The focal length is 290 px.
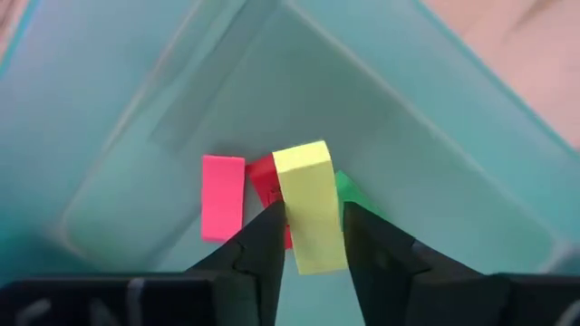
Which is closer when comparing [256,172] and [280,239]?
[280,239]

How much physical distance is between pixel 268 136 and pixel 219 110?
28 millimetres

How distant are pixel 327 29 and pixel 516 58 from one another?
0.310ft

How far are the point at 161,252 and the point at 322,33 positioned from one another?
0.480ft

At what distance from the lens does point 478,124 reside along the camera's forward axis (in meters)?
0.15

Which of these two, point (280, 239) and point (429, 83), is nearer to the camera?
point (280, 239)

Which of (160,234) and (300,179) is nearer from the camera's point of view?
(300,179)

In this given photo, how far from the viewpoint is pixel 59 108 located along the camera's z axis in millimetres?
145

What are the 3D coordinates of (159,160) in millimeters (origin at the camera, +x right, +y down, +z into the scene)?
(-69, -3, 153)

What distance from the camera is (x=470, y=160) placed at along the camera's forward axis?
0.16 m

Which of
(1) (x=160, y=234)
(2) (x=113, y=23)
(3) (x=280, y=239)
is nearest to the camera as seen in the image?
(3) (x=280, y=239)

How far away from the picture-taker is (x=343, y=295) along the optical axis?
0.585ft

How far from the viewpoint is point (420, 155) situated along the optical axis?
0.509 feet

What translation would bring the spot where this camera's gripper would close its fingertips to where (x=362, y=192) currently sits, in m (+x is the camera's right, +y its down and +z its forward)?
(0.028, -0.005, 0.050)

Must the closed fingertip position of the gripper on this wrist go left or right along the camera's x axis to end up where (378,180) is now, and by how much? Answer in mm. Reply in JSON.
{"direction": "right", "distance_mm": 37}

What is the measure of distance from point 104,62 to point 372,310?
15.4 centimetres

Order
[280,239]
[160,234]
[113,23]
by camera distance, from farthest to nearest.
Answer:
[160,234] > [113,23] > [280,239]

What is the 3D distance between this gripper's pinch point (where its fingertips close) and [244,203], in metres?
0.06

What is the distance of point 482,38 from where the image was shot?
14.0cm

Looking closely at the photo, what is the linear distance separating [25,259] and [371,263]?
0.653 ft

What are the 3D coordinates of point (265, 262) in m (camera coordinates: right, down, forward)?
(-0.006, 0.021, 0.064)

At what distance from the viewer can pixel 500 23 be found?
138 millimetres

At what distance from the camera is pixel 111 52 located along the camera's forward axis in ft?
0.45

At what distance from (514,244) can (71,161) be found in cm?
25.2

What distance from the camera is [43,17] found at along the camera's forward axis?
133 mm

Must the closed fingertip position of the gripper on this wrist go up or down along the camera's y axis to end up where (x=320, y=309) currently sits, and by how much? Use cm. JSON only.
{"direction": "down", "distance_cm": 7.0}

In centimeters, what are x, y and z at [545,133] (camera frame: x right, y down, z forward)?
(13.4, -1.7, 15.4)
